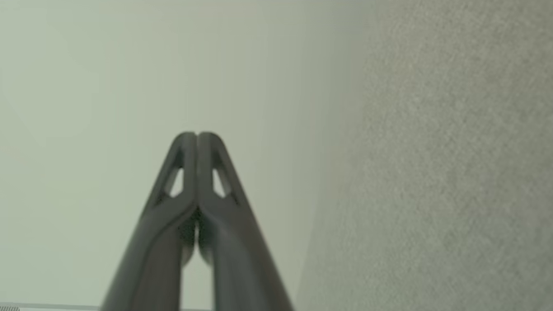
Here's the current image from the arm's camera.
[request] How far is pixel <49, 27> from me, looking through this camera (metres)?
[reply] 0.629 m
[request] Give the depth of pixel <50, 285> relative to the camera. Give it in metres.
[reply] 1.119 m
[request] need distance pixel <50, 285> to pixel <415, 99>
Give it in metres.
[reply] 1.201 m
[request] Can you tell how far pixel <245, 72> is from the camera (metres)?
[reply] 0.738 m
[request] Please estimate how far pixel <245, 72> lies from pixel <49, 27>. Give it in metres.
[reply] 0.356 m
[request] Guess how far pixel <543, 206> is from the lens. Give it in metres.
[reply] 0.180 m
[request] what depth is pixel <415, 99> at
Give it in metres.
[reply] 0.276 m
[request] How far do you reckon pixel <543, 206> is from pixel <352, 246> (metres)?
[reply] 0.225 m
